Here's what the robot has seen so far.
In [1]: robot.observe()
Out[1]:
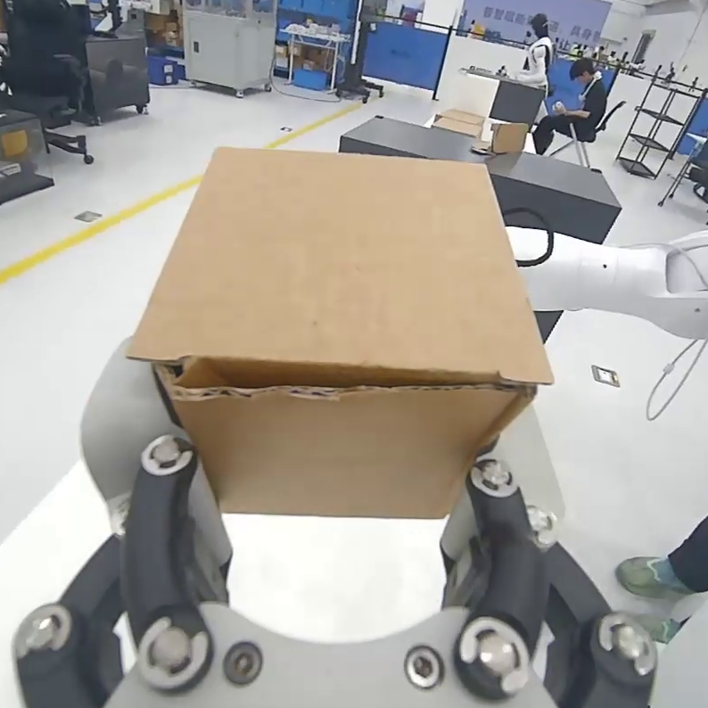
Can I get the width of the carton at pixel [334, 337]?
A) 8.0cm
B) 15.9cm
A
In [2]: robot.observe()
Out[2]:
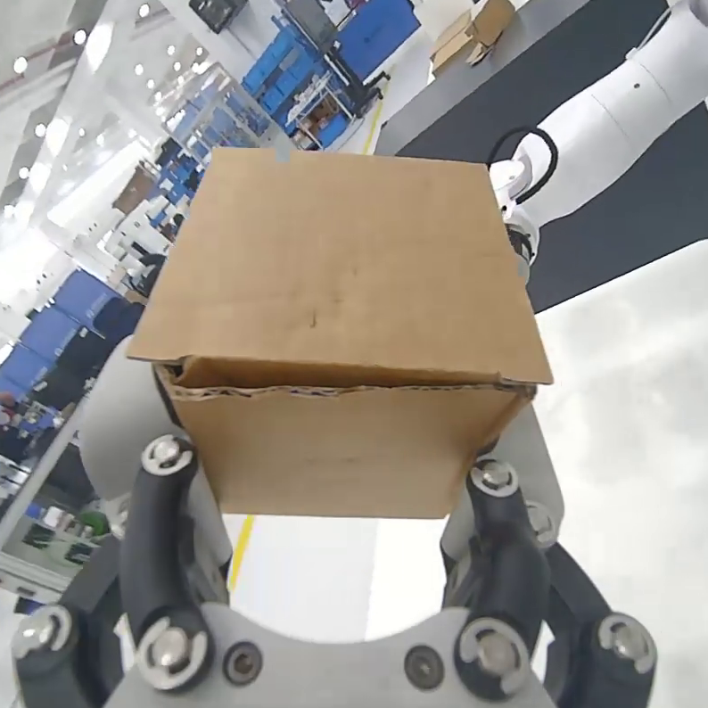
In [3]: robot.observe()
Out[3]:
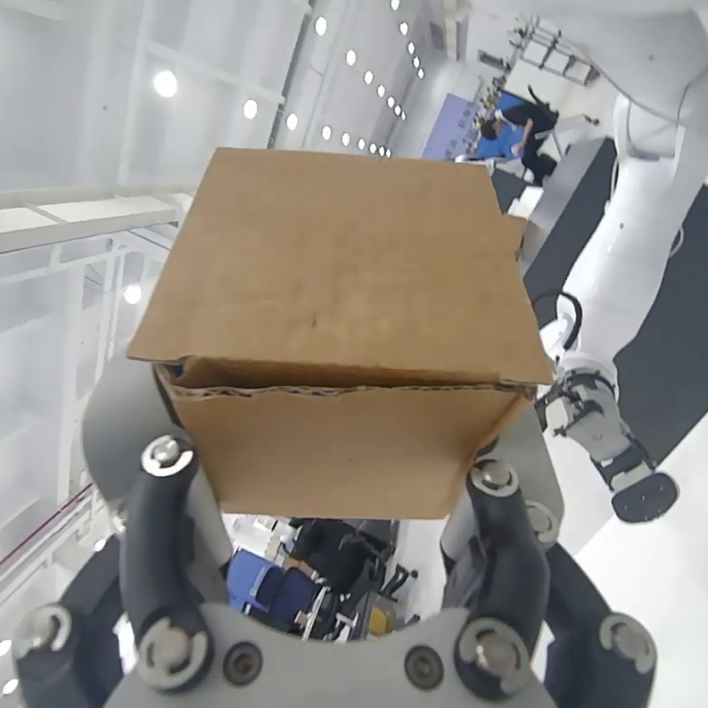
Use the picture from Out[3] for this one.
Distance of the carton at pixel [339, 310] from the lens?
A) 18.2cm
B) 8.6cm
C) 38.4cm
B
